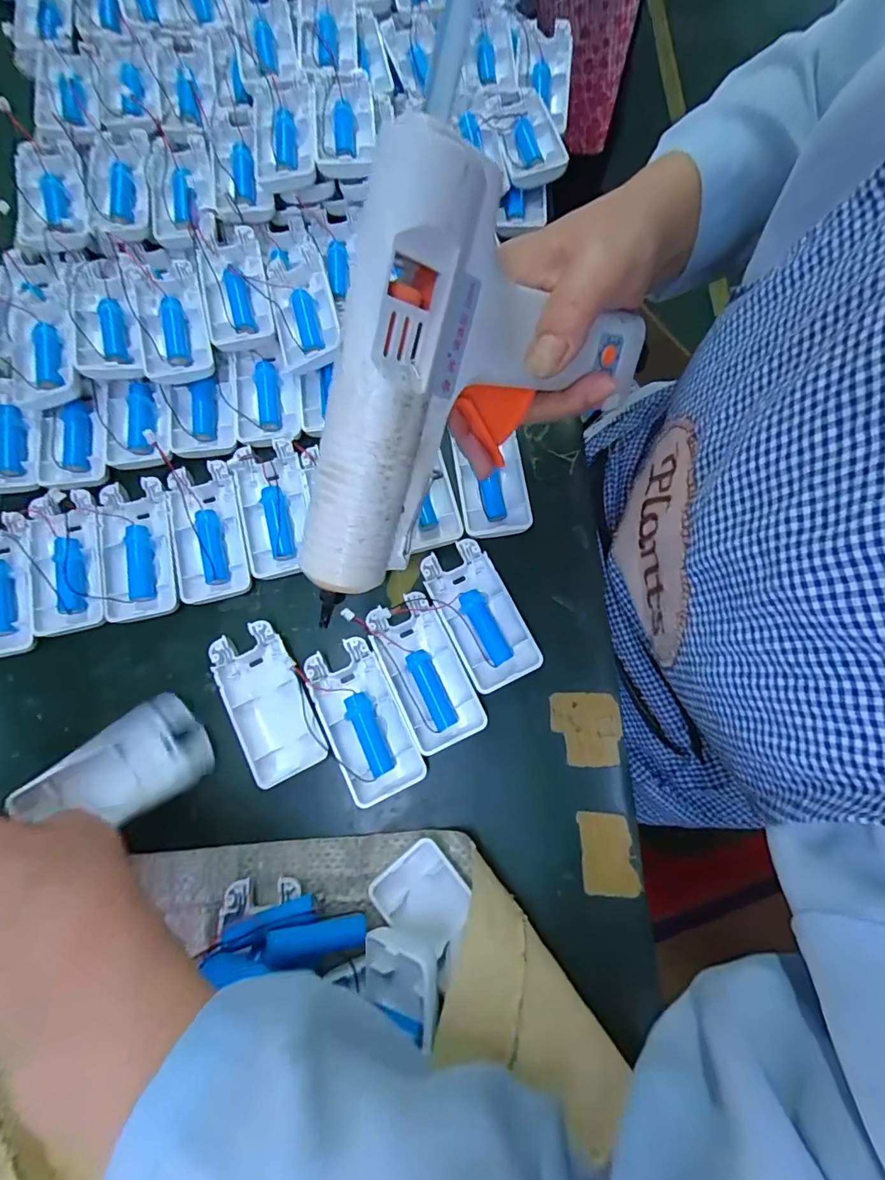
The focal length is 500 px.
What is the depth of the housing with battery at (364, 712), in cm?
30.8
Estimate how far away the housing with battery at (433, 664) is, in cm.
31.5
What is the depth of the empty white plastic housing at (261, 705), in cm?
31.0
